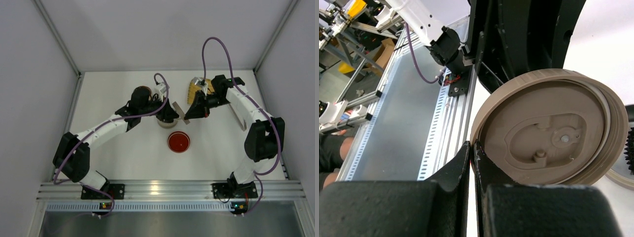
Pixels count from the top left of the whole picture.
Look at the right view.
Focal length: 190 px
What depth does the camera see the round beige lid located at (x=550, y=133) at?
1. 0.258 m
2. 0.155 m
2.
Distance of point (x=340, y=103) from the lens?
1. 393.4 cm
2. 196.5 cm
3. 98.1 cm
3.
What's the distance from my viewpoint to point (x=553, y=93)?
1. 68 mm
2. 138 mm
2.
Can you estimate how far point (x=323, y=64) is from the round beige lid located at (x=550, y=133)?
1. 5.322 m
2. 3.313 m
1.
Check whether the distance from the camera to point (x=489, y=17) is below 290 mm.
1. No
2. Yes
2.
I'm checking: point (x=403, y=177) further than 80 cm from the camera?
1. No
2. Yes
1.
